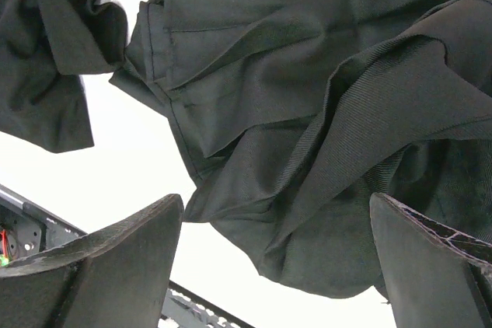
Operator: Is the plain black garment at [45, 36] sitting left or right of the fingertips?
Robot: left
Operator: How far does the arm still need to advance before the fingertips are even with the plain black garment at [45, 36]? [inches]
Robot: approximately 10.0 in
